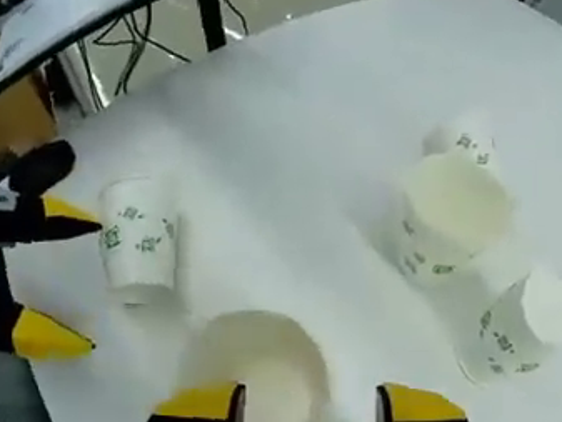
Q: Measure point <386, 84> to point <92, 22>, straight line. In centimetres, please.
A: 35.9 centimetres.
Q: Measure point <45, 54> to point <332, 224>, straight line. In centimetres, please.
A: 34.1 centimetres.
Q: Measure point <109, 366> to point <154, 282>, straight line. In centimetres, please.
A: 8.6 centimetres.
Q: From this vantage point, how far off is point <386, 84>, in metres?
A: 0.415 metres.
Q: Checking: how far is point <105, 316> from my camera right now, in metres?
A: 0.261 metres.
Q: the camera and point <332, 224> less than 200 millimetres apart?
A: No.
